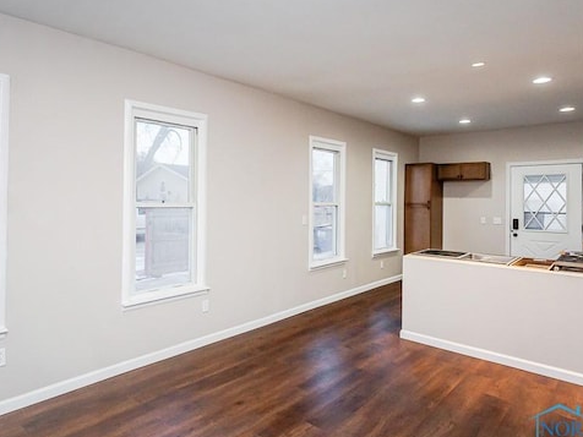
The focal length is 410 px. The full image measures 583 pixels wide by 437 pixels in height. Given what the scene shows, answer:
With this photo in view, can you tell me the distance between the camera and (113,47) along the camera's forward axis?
3.18 metres

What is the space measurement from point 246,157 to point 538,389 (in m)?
3.23

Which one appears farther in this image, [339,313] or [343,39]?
[339,313]

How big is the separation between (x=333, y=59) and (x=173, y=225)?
6.76 feet

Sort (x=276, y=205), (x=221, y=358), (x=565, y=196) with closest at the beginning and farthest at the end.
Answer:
(x=221, y=358) < (x=276, y=205) < (x=565, y=196)

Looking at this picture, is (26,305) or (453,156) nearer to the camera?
(26,305)

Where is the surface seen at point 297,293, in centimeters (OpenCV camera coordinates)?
(6, 91, 504)

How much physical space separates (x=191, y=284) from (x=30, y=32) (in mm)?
2369

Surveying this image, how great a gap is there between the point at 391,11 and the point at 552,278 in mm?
2431

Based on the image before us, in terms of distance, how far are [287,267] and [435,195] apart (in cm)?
362

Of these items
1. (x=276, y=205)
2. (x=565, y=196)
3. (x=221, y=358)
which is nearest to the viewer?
(x=221, y=358)

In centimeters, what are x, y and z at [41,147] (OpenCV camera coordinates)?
(-174, -49, 278)

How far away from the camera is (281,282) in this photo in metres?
4.81

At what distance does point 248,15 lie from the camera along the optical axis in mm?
2710

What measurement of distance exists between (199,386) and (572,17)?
11.9ft

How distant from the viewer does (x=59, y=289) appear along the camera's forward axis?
2905 mm

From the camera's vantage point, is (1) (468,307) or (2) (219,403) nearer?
(2) (219,403)

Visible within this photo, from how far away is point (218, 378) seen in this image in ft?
10.6

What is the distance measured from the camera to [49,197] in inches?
112

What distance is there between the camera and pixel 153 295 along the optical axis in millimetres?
3513

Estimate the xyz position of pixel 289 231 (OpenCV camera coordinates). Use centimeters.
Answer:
(-3, 16, 491)

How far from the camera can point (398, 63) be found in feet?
12.1

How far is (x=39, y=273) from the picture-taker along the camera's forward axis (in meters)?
2.80
